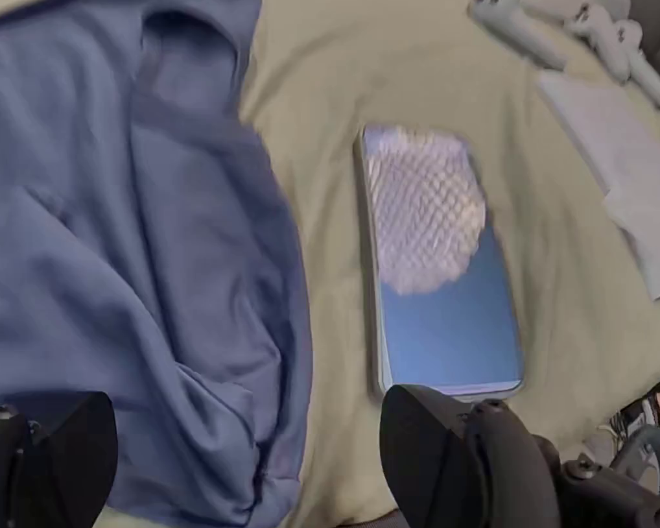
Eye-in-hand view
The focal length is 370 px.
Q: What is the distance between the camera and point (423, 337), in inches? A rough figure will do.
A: 6 inches.
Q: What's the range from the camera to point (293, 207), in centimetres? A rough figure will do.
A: 18 centimetres.
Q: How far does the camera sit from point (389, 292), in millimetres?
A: 165 millimetres.
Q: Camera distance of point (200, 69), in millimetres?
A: 216 millimetres.
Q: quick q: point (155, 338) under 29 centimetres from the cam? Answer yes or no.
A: Yes.
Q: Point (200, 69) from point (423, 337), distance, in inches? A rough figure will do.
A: 8 inches.
